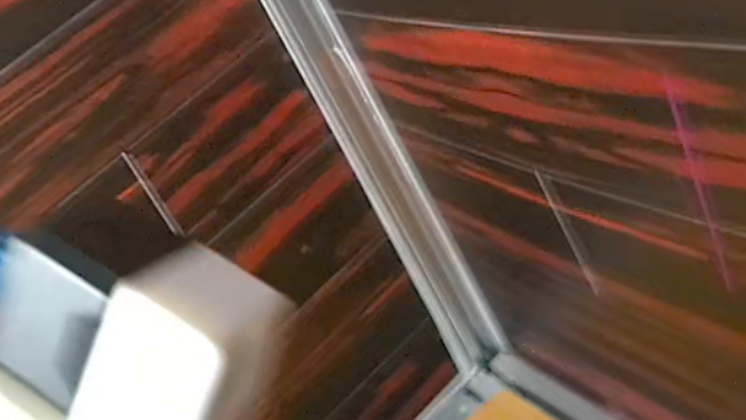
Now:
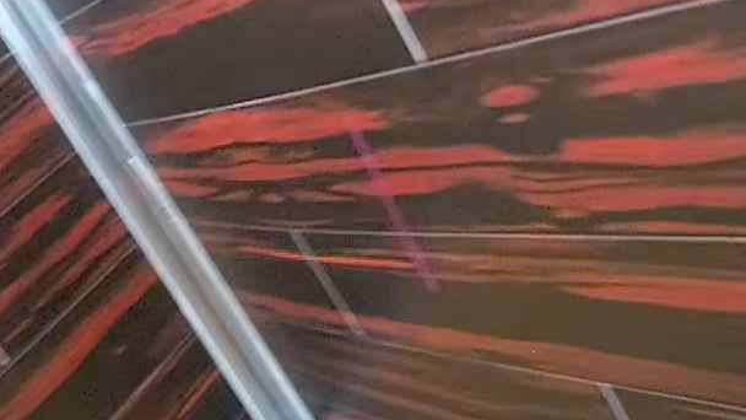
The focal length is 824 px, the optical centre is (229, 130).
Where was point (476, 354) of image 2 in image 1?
out of view
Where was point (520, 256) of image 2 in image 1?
out of view
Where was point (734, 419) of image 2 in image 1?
out of view
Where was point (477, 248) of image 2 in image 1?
out of view
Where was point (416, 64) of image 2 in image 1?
out of view
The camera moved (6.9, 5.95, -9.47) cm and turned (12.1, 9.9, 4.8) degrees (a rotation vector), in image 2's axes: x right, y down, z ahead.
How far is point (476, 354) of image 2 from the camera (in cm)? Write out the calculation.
In image 1: out of view, so can't triangulate
Depth ≈ 58.7 cm
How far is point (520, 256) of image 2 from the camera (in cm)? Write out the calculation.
In image 1: out of view, so can't triangulate
Depth ≈ 48.9 cm
